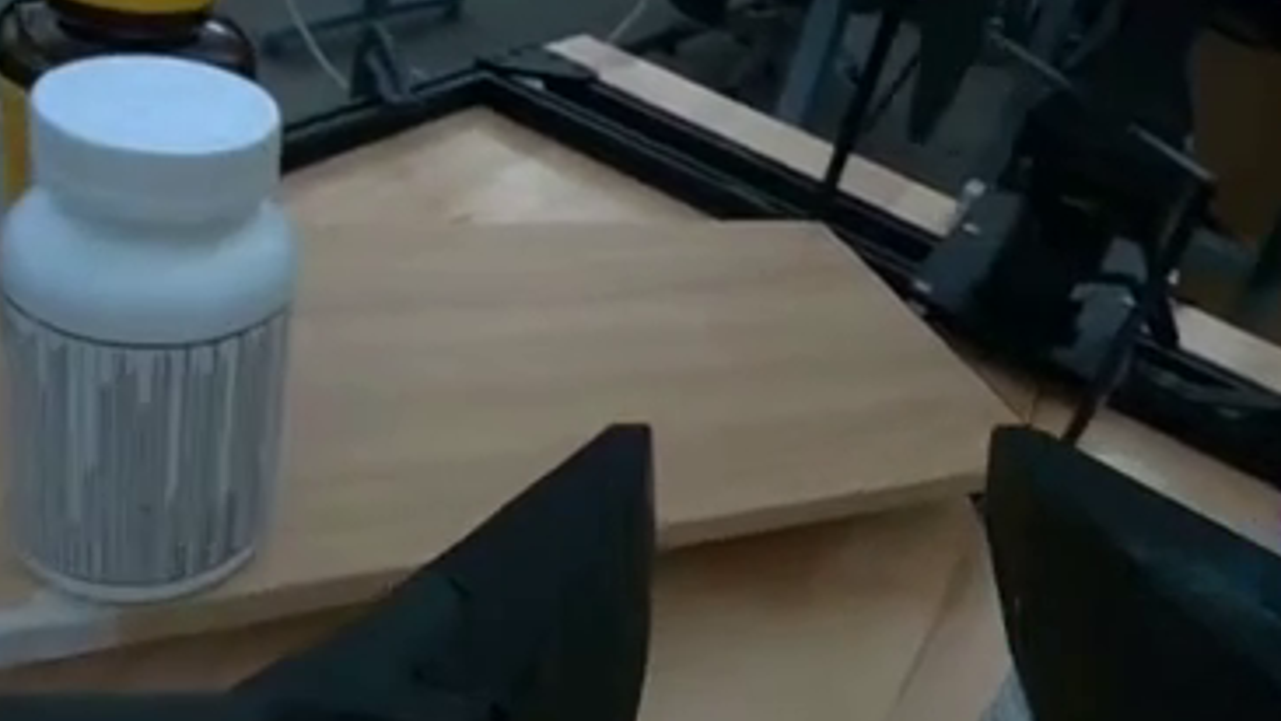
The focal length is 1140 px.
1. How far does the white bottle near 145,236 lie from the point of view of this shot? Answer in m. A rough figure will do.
0.24 m
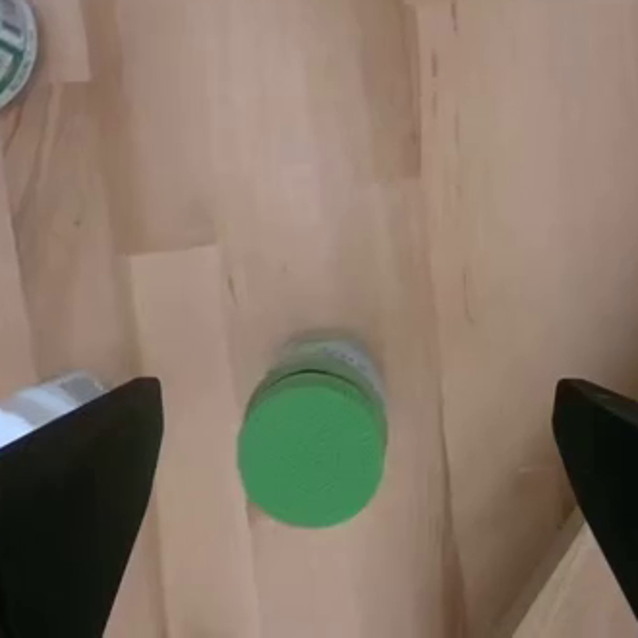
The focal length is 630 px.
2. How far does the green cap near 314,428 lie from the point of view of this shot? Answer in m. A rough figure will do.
0.18 m
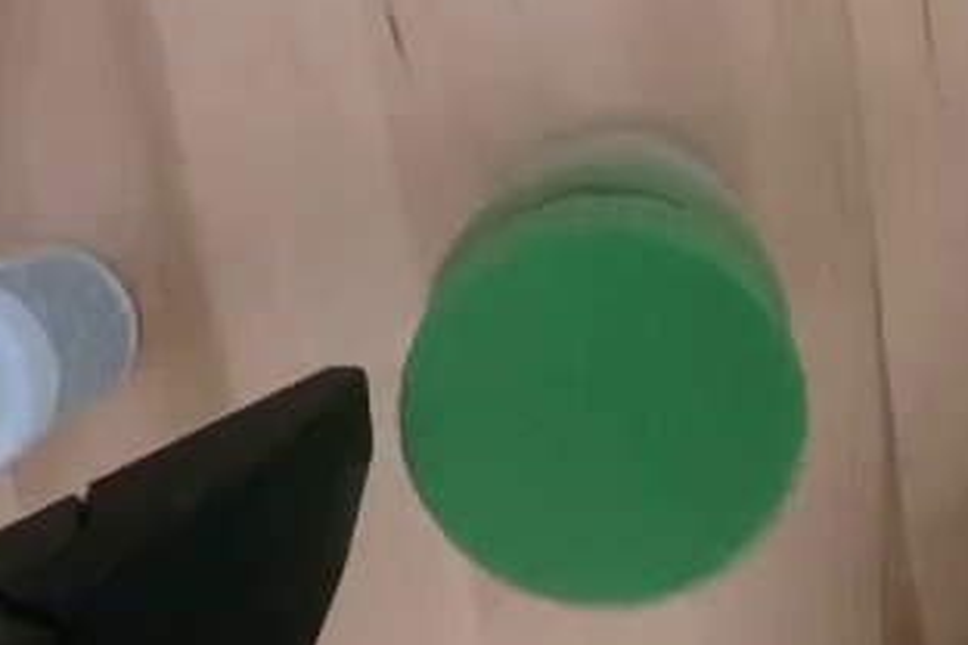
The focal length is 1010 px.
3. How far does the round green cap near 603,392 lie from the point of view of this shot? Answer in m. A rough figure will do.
0.10 m
